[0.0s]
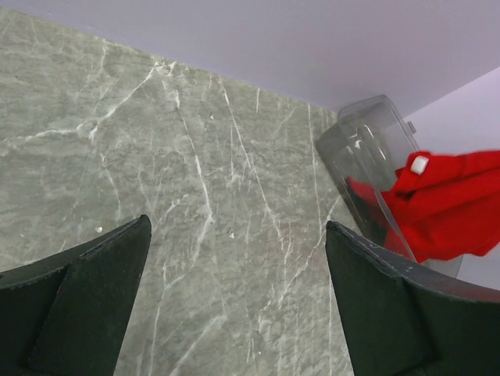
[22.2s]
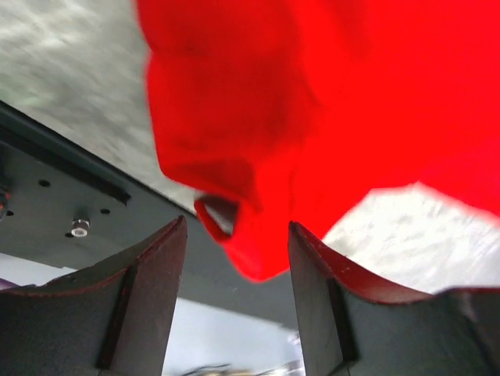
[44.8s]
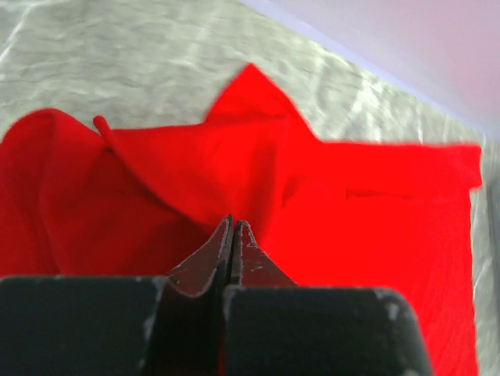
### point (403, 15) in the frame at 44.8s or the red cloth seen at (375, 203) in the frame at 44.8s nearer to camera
From the camera's viewpoint, the closer of point (403, 15) in the frame at 44.8s and the red cloth seen at (375, 203) in the frame at 44.8s is point (403, 15) in the frame at 44.8s.

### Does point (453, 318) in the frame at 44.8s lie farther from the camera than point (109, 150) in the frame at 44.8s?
Yes.

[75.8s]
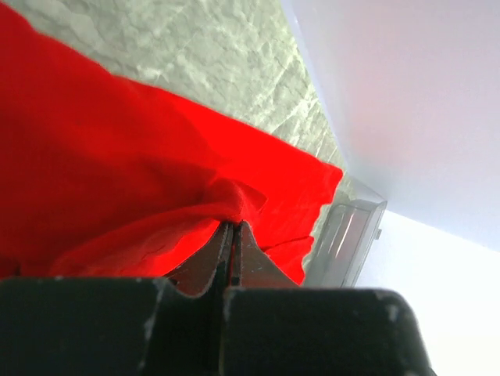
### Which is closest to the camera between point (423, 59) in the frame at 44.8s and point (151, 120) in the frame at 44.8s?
The nearer to the camera, of point (423, 59) in the frame at 44.8s and point (151, 120) in the frame at 44.8s, is point (151, 120) in the frame at 44.8s.

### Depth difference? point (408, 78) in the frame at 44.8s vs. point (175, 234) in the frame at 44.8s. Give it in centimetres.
Point (408, 78) in the frame at 44.8s is farther from the camera than point (175, 234) in the frame at 44.8s by 17 cm.

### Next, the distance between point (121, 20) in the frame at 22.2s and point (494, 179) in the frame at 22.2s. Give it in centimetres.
The direct distance between point (121, 20) in the frame at 22.2s and point (494, 179) in the frame at 22.2s works out to 31 cm.

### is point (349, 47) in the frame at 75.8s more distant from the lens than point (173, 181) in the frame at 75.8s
Yes.

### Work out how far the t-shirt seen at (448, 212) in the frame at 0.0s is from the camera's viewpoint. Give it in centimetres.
The distance between the camera and the t-shirt seen at (448, 212) in the frame at 0.0s comes out to 53 cm.

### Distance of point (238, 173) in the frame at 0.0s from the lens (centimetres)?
Relative to the camera, point (238, 173) in the frame at 0.0s sits at a depth of 49 cm.

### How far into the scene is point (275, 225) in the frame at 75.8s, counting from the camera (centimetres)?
Seen from the camera, point (275, 225) in the frame at 75.8s lies at a depth of 44 cm.

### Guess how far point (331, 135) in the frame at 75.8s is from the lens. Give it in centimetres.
The range from the camera to point (331, 135) in the frame at 75.8s is 52 cm.

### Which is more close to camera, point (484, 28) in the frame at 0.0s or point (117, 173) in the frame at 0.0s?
Of point (484, 28) in the frame at 0.0s and point (117, 173) in the frame at 0.0s, the camera is closer to point (117, 173) in the frame at 0.0s.

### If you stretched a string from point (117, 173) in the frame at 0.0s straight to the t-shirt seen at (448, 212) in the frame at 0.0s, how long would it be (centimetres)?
The estimated distance from the t-shirt seen at (448, 212) in the frame at 0.0s to point (117, 173) in the frame at 0.0s is 54 cm.

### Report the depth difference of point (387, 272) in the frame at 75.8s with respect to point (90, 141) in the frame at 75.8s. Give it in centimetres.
Relative to point (90, 141) in the frame at 75.8s, point (387, 272) in the frame at 75.8s is further back by 78 cm.

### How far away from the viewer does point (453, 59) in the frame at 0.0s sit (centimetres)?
Point (453, 59) in the frame at 0.0s has a depth from the camera of 66 cm.

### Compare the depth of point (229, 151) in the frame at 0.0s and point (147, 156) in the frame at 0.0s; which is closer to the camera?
In the comparison between point (229, 151) in the frame at 0.0s and point (147, 156) in the frame at 0.0s, the closer to the camera is point (147, 156) in the frame at 0.0s.

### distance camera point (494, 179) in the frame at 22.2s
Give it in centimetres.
Point (494, 179) in the frame at 22.2s is at a depth of 26 cm.

